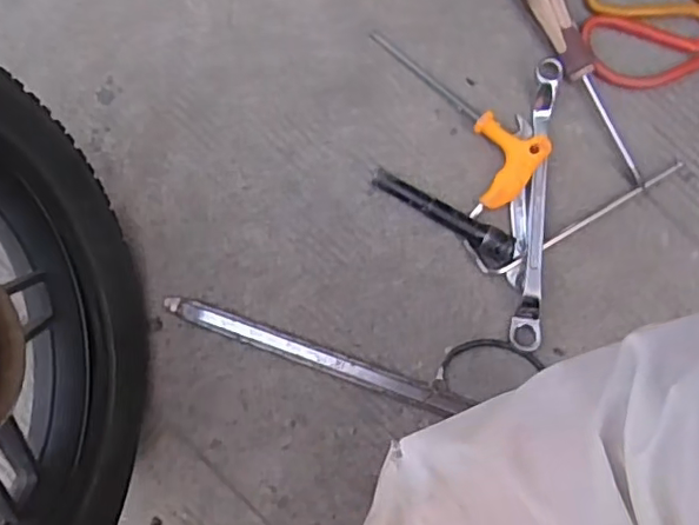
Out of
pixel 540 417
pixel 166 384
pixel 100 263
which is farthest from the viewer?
pixel 166 384

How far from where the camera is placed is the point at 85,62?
544 mm

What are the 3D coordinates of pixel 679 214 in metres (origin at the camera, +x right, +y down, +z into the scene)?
(0.265, -0.038, 0.529)

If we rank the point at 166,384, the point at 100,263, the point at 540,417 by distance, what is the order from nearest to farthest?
the point at 540,417, the point at 100,263, the point at 166,384

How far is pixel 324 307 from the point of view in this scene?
1.732 feet

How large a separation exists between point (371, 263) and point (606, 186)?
197 mm

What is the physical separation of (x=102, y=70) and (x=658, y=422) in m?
0.497

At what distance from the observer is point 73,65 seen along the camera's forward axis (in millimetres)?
544

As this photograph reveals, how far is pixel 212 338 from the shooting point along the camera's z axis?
52.4 cm

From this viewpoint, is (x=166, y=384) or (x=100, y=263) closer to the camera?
(x=100, y=263)

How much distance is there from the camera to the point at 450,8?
540mm

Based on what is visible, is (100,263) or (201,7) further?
(201,7)

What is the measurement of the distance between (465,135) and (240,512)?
34.9 cm

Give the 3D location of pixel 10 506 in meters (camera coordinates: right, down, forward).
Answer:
(-0.207, 0.149, 0.401)

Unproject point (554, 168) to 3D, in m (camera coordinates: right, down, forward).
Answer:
(0.165, -0.075, 0.530)

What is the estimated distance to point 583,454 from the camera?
0.215 meters

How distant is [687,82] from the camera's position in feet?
1.753

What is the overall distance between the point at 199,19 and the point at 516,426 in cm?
43.7

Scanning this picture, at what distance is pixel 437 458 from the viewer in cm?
26.3

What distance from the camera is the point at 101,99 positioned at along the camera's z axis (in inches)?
21.29

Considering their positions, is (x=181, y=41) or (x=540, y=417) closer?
(x=540, y=417)

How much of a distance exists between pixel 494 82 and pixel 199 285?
0.289 m

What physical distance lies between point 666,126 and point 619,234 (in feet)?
0.322
